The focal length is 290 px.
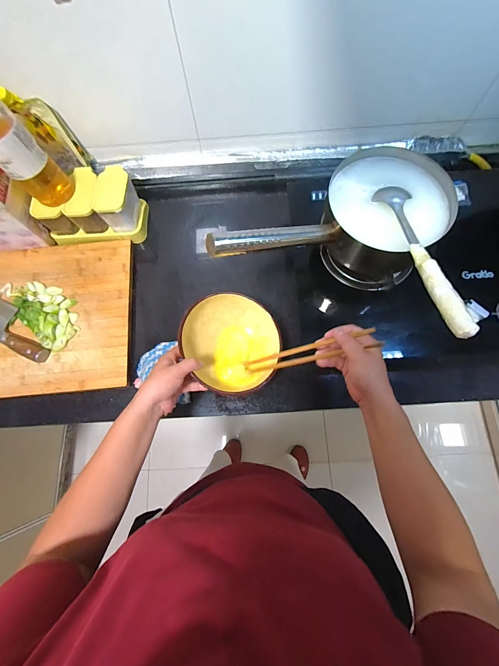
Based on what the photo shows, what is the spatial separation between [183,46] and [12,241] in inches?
19.87

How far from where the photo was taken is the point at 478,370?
0.602 metres

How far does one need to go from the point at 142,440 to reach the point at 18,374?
0.366 meters

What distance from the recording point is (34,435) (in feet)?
3.025

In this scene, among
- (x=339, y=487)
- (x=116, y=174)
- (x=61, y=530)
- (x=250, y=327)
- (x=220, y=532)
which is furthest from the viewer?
(x=339, y=487)

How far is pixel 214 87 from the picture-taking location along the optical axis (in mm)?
564

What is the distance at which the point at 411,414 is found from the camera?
1629 mm

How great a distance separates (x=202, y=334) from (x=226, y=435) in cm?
81.2

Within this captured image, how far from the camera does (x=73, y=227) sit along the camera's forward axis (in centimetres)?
66.2

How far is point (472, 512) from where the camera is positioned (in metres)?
1.300

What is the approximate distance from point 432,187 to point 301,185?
0.854ft

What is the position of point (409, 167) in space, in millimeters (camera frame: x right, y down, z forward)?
(262, -271, 483)

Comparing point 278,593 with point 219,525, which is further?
point 219,525

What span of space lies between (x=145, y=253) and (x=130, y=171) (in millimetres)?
180

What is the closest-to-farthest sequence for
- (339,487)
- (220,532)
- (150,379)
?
1. (220,532)
2. (150,379)
3. (339,487)

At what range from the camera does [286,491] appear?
1.245 feet

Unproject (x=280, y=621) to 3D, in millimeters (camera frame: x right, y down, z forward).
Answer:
(22, 205, 209)

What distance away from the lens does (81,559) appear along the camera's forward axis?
1.092ft

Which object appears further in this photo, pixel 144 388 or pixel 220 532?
pixel 144 388

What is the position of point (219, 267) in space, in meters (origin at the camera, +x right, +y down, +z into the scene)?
(-0.067, -0.146, 0.661)

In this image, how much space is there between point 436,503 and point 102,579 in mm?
351

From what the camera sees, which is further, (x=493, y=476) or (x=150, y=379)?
(x=493, y=476)

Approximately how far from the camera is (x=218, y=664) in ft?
0.617
